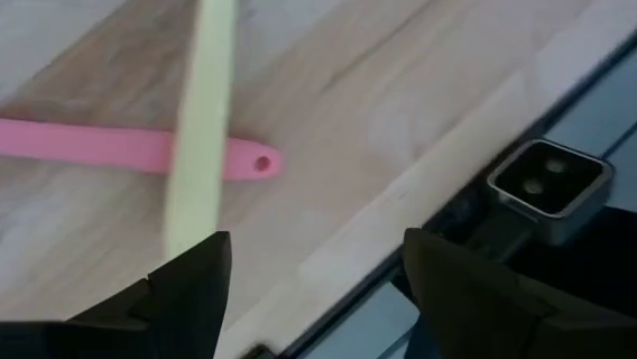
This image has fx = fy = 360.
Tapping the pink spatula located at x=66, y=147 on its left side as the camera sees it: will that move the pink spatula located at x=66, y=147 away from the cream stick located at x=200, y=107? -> no
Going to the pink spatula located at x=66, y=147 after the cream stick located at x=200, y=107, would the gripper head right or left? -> left
